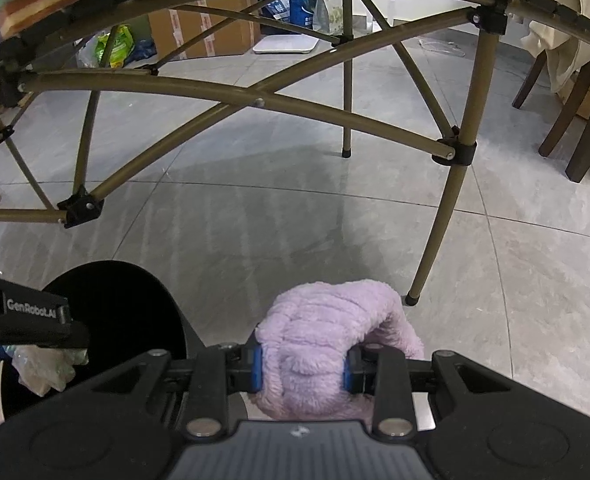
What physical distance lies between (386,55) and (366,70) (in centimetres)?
27.8

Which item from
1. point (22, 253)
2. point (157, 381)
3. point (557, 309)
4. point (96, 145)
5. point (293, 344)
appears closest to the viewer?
point (157, 381)

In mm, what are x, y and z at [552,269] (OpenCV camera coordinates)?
(571, 59, 558)

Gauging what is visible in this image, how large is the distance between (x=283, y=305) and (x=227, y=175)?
710 mm

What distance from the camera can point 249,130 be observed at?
3.012 ft

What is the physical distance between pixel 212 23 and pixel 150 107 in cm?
60.0

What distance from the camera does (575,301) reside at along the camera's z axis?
50.1 cm

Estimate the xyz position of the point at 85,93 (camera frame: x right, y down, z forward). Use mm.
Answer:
(-1166, -830, 1411)

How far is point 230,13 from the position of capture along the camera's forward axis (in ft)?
1.573

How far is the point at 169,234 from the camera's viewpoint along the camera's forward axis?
0.675 metres

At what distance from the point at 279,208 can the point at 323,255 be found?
6.17 inches

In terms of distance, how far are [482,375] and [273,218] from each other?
0.628 m

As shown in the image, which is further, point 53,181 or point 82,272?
point 53,181

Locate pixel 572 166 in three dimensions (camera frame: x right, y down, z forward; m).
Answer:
(0.869, -0.245, 0.729)

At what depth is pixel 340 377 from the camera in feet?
0.314

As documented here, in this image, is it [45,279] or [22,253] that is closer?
[45,279]

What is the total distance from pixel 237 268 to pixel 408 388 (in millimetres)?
557

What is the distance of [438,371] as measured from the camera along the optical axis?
0.258 feet

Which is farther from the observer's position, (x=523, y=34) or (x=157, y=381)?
(x=523, y=34)

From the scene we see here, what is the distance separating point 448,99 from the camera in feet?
3.440

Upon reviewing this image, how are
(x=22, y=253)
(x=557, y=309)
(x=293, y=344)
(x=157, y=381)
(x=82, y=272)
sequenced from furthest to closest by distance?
1. (x=22, y=253)
2. (x=557, y=309)
3. (x=82, y=272)
4. (x=293, y=344)
5. (x=157, y=381)

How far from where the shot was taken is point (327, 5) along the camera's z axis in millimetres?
1424

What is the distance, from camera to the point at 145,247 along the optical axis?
0.656 metres
